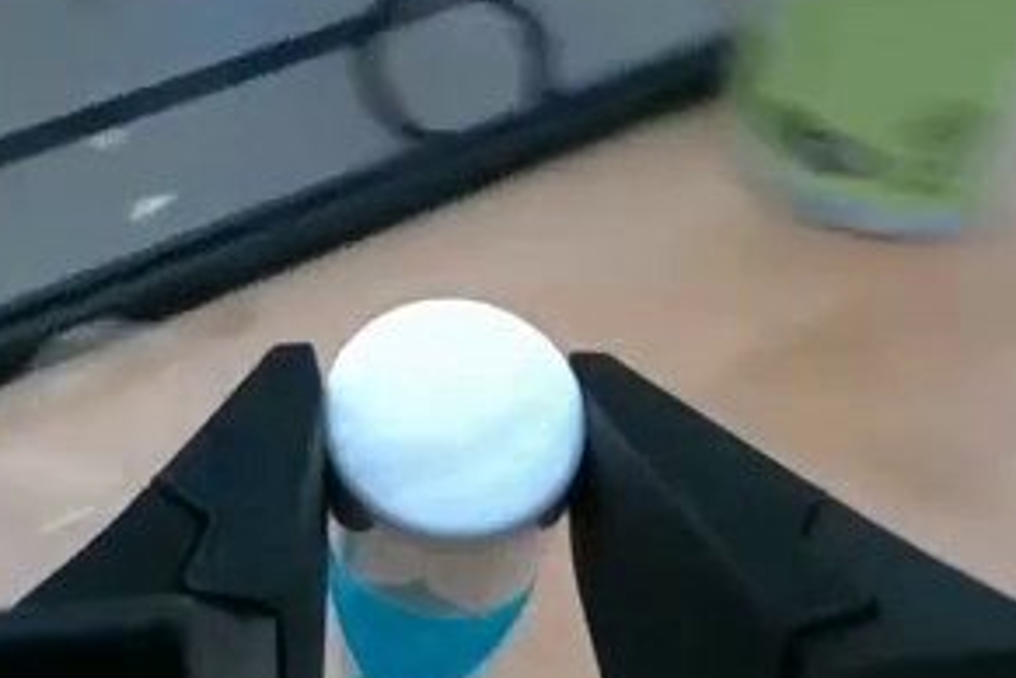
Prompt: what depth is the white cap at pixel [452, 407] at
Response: About 9.4 cm

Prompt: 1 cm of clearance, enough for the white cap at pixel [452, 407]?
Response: No

